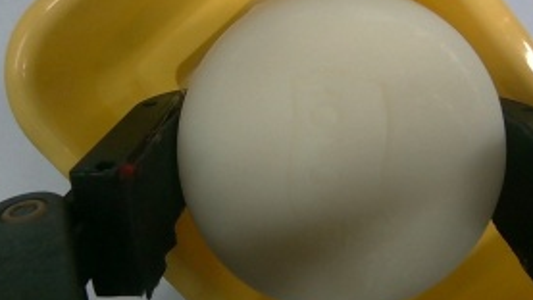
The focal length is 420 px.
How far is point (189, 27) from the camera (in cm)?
11.6
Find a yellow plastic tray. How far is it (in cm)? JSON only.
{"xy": [116, 31], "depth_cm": 10.1}
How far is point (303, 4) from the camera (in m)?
0.072
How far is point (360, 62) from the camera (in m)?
0.069
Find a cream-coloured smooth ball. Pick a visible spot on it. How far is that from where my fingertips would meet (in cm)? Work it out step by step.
Where the fingertips would meet: at (330, 135), depth ≈ 11.4 cm
Cream-coloured smooth ball: at (341, 133), depth ≈ 6.9 cm
Forward = object depth − fingertip depth = 6.9 − 11.4 = -4.5 cm
Right of the fingertips ≈ -0.2 cm
Down from the fingertips ≈ -0.3 cm
Straight-line distance = √(forward² + right² + down²) = √((-4.5)² + (-0.2)² + (-0.3)²) = 4.5 cm
